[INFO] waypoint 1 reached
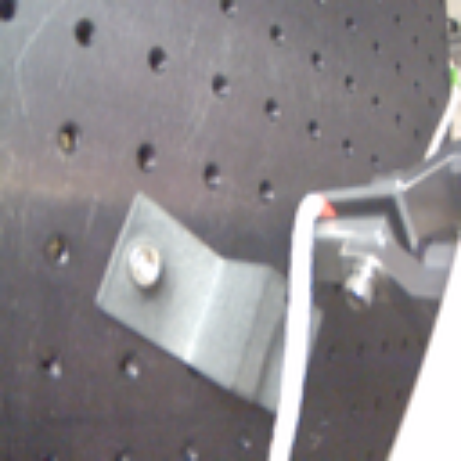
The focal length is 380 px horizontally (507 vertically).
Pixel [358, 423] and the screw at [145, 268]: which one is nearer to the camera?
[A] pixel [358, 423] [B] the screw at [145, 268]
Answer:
B
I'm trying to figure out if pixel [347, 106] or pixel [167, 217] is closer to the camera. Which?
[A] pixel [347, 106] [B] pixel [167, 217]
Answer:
B
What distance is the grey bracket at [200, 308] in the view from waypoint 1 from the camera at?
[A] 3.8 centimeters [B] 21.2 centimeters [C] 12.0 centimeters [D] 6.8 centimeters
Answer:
C
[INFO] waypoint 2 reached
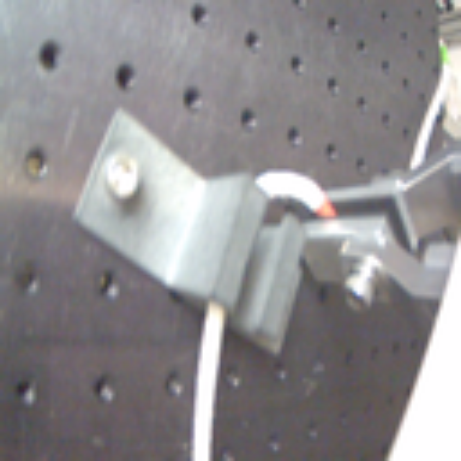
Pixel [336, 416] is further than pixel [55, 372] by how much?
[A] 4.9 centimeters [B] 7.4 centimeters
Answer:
B
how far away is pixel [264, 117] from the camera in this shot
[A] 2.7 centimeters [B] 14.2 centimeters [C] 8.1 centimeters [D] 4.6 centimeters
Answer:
B
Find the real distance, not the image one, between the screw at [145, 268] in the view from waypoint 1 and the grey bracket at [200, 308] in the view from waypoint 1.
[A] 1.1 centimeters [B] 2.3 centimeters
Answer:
B
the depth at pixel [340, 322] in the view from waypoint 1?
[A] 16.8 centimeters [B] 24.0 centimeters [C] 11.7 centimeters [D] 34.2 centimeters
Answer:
A
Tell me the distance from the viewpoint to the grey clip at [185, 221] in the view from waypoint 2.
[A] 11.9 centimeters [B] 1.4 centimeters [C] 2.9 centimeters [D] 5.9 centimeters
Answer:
A
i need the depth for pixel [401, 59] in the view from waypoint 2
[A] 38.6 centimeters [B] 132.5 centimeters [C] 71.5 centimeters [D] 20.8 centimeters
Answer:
D
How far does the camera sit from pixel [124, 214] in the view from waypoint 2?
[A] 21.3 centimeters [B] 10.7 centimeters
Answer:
B
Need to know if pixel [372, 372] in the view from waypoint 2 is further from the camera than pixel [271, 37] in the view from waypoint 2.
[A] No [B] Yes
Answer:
B
